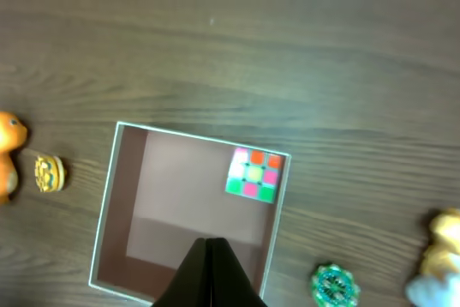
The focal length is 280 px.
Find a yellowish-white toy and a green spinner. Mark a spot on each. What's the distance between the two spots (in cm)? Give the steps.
Yellowish-white toy: at (449, 250), depth ≈ 30.2 cm
Green spinner: at (333, 284), depth ≈ 33.1 cm
Offset in the image plane ≈ 12.4 cm
Depth offset = 33.1 - 30.2 = 2.9 cm
Straight-line distance = √(offset in the image plane² + depth offset²) = √(12.4² + 2.9²) = 12.7 cm
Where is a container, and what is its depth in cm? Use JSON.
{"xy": [106, 222], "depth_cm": 32.3}
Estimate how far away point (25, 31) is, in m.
0.434
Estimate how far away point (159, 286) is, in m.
0.340
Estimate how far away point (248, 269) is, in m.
0.374
